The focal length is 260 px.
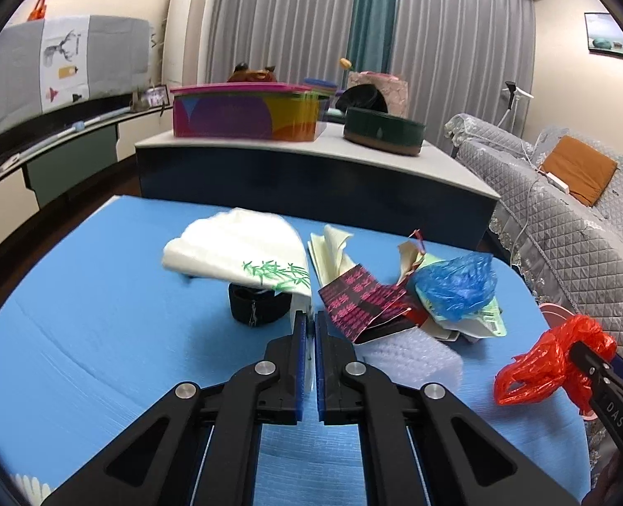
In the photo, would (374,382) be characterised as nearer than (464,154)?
Yes

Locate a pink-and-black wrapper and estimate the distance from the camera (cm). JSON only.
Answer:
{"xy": [356, 303], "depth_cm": 19.6}

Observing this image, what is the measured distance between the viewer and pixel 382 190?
31.9 centimetres

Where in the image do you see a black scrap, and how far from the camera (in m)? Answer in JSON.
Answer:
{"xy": [258, 306], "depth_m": 0.196}

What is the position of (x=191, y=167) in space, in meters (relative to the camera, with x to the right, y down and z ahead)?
(-0.178, -0.128, 0.335)

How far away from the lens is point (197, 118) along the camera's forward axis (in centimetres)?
32.6

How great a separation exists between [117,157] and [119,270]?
4.183 ft

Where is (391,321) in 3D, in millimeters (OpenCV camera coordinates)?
(57, 49, 172)

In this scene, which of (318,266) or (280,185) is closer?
(318,266)

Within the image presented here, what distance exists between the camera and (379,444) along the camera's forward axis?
4.5 cm

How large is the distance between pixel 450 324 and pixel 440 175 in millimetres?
214

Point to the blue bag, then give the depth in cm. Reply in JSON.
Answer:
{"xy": [456, 286], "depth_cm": 17.9}

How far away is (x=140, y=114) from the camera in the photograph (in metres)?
1.094

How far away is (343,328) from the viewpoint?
0.177 metres

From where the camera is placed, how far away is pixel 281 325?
210 mm

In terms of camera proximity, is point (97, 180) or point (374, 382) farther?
point (97, 180)

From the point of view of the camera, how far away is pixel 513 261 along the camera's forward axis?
75.5 centimetres

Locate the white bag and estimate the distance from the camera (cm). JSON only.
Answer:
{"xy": [244, 250], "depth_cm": 12.5}

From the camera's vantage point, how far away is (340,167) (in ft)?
1.020

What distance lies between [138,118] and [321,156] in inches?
56.29

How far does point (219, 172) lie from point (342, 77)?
6.149ft
